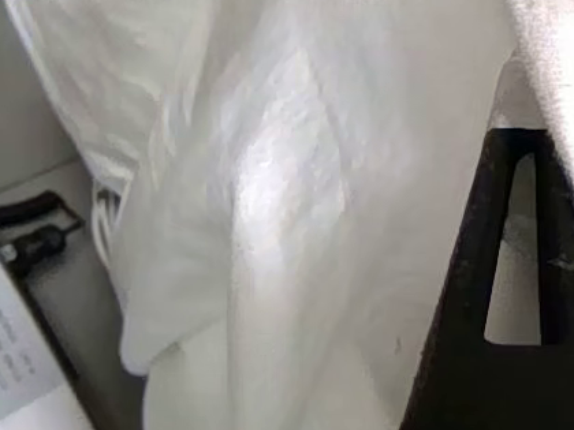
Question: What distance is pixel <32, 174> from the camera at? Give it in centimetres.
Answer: 96.4cm or so.

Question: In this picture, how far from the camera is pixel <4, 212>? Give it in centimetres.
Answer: Somewhere near 87.8cm.

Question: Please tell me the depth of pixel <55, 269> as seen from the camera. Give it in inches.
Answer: 37.4in.

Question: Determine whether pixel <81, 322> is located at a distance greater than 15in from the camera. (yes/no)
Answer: yes

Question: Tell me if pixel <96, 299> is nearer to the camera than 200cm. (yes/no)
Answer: yes

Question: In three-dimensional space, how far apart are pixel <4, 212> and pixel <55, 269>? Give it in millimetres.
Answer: approx 96mm

